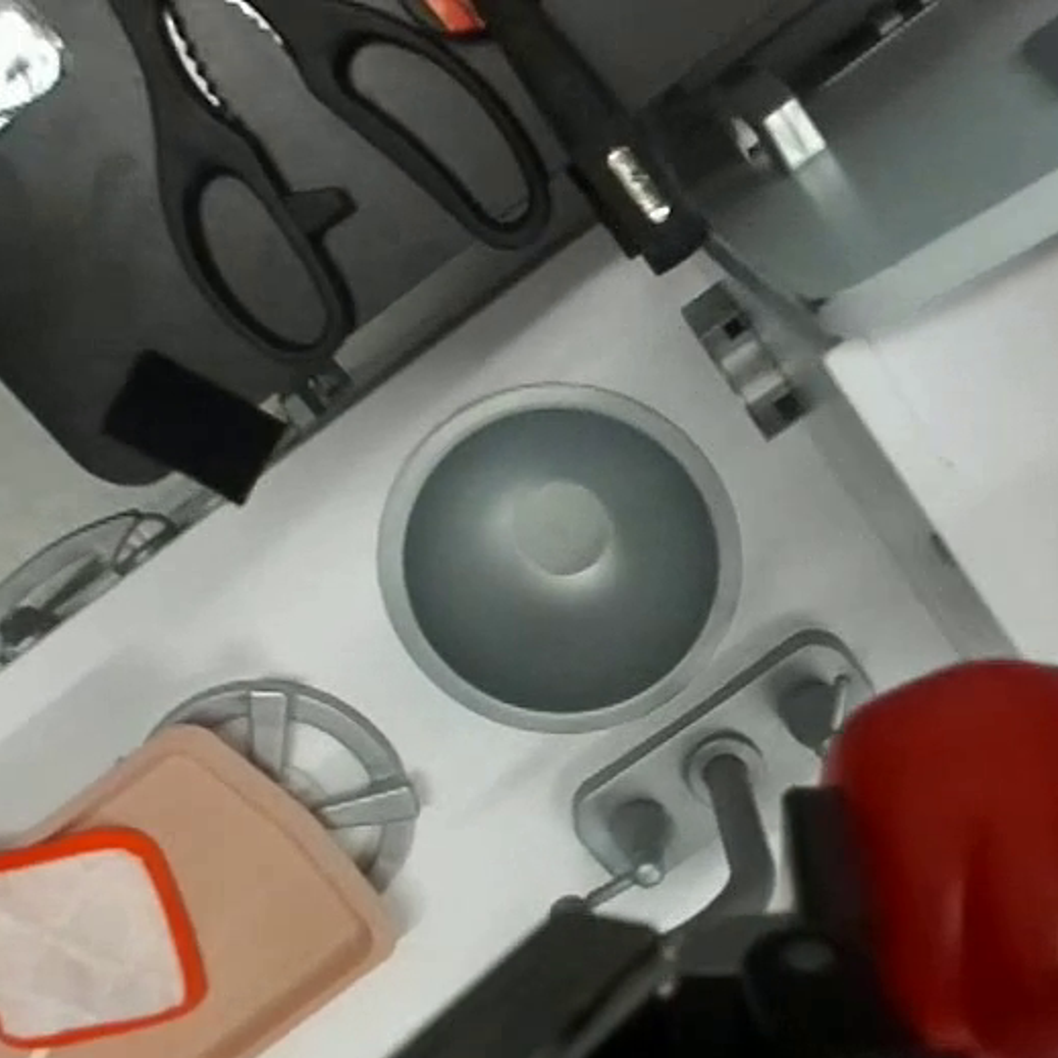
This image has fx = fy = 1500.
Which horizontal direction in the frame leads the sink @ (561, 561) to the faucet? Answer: Right.
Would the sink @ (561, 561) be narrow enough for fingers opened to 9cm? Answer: No.
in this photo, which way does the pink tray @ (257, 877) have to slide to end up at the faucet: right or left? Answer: Right.
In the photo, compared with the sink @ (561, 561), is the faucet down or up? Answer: Down.
